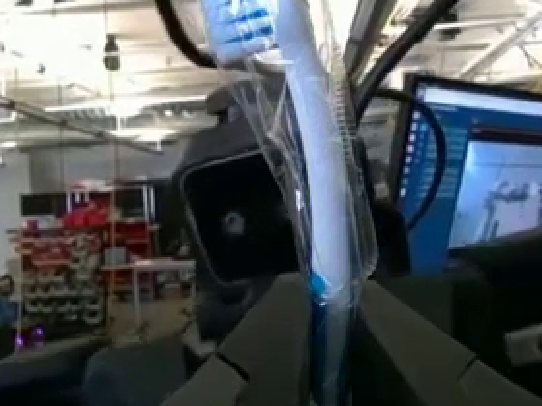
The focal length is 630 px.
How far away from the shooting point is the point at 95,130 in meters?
5.59

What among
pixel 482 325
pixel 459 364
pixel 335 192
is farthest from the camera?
pixel 482 325

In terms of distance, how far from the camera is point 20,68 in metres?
5.37

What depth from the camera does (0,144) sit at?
18.100 ft

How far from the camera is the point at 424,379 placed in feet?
0.23

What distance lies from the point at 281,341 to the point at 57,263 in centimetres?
537.5

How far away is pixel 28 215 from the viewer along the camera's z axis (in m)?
5.37

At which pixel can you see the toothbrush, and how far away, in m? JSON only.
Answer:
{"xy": [273, 55], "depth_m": 0.101}

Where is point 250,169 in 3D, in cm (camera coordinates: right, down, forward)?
(-0.6, -1.0, 19.1)

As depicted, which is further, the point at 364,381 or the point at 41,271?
the point at 41,271

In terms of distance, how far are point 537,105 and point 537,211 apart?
0.14 metres

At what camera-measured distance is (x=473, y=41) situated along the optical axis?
193.37 inches

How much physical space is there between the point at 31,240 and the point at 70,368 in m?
5.38

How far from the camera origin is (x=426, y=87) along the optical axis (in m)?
0.73

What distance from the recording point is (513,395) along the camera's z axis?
0.07m

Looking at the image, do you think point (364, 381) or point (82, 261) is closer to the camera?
point (364, 381)

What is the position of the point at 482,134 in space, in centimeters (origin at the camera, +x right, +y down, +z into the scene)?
(26.1, -8.5, 77.1)
